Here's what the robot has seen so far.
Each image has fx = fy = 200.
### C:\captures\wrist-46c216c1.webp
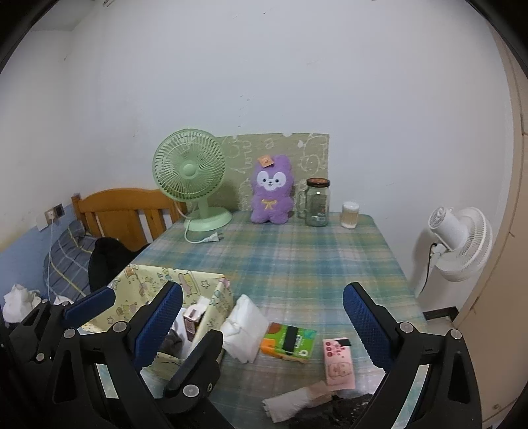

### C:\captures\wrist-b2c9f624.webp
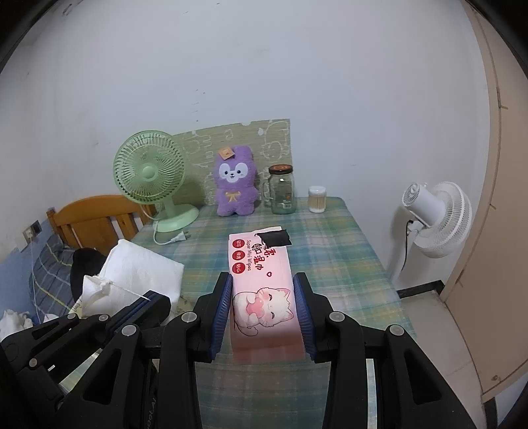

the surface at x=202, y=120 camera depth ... 588 mm
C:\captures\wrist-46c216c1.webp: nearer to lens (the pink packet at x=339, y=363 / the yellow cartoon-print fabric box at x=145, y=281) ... the pink packet
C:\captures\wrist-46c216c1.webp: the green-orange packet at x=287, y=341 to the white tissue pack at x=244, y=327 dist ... 66 mm
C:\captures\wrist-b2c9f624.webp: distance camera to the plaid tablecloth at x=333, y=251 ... 442 mm
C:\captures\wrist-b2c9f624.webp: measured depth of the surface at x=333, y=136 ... 597 mm
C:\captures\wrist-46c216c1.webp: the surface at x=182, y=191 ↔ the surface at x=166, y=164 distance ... 91 mm
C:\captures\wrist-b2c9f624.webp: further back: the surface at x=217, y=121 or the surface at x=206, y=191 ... the surface at x=206, y=191
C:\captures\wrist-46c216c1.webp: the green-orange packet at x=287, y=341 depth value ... 256 mm
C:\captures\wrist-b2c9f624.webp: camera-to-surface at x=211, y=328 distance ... 72 mm
